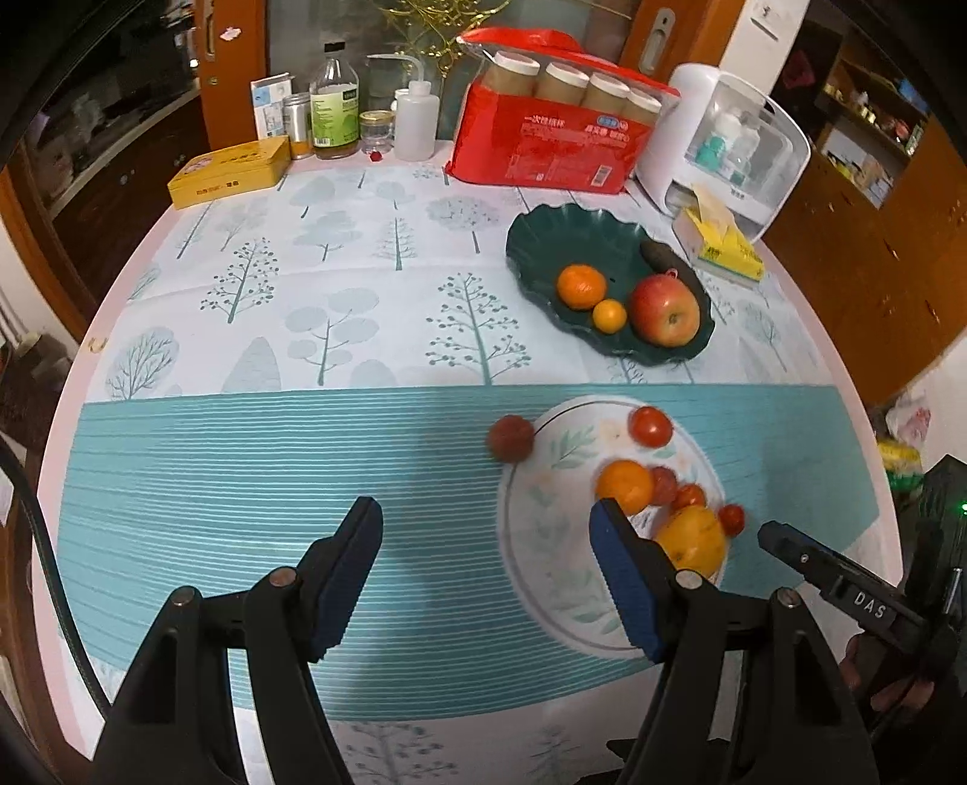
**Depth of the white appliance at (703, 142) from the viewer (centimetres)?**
45.3 centimetres.

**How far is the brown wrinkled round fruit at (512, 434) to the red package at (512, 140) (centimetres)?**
38.1 centimetres.

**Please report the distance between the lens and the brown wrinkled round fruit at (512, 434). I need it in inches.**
9.5 inches.

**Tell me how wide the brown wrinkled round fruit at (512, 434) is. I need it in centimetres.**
3.1 centimetres.

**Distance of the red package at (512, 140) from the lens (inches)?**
14.9 inches.

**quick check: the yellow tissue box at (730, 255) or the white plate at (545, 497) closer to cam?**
The white plate.

